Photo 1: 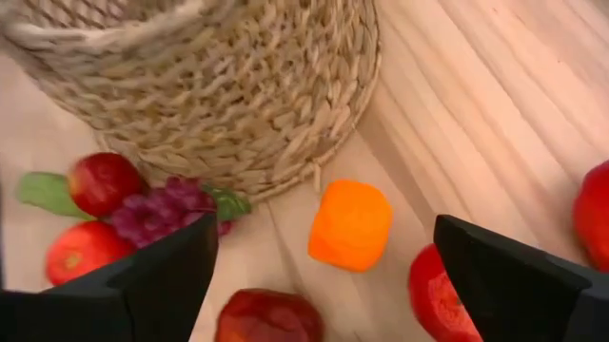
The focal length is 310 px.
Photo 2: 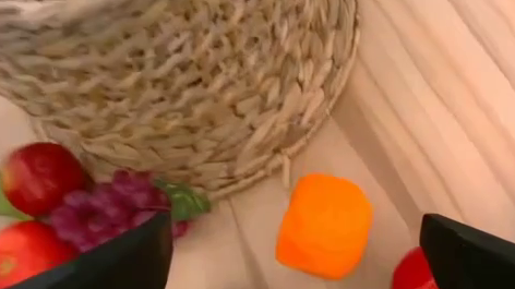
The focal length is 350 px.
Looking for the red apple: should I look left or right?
left

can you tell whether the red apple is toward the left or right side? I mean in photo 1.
left

